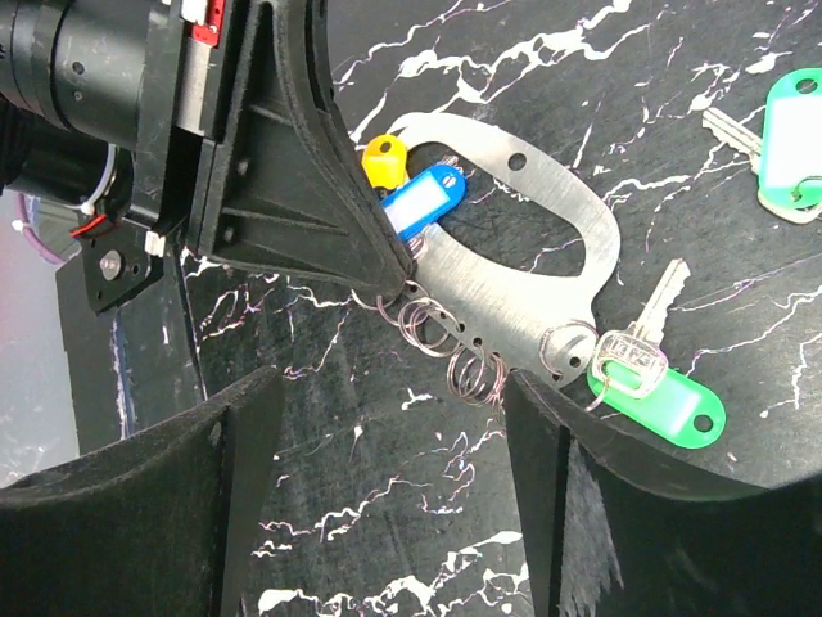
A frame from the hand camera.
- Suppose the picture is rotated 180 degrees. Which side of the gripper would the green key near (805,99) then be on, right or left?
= left
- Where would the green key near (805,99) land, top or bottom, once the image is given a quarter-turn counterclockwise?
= top
